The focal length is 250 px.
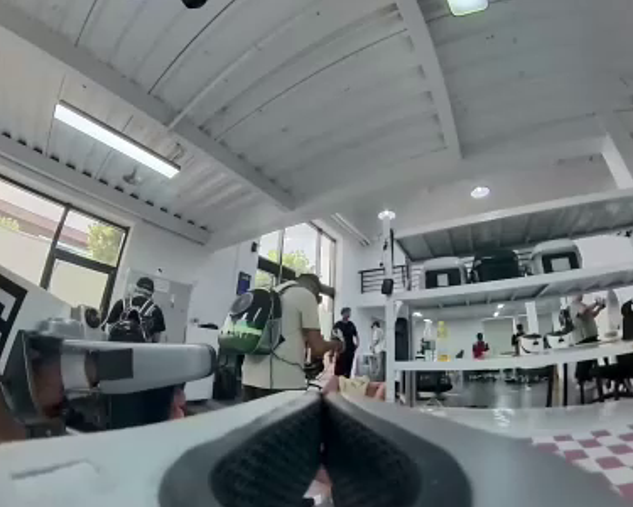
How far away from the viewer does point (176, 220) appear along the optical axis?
3.800 metres

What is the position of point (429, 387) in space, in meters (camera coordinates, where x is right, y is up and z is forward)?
(1.152, -1.367, 2.273)

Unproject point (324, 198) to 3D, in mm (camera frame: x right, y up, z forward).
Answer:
(99, 654, 2999)

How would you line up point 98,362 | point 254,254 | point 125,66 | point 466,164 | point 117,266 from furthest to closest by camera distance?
point 254,254, point 117,266, point 466,164, point 125,66, point 98,362

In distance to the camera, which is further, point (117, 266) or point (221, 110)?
point (117, 266)

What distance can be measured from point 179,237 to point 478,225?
4123 mm

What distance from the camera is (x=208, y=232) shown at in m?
4.279

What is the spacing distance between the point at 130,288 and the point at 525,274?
4025 mm

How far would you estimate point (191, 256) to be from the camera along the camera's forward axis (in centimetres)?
408.0

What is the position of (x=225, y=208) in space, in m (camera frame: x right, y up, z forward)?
(-1.332, 0.659, 3.607)

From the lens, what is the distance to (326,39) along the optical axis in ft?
4.841

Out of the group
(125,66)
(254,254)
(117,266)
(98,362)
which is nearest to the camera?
(98,362)

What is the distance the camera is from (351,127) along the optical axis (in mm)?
2240

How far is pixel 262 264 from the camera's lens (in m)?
5.509

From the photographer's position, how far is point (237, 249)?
15.919 feet

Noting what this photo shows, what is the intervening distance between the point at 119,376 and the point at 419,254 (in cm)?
220.6

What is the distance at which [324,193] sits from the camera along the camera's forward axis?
3.022m

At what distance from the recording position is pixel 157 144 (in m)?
2.365

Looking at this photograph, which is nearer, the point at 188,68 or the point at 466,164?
the point at 188,68

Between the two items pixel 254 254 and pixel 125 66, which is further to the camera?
pixel 254 254

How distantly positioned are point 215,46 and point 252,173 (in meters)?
1.418

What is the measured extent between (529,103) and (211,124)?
9.495 ft

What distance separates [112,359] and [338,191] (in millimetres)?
2913
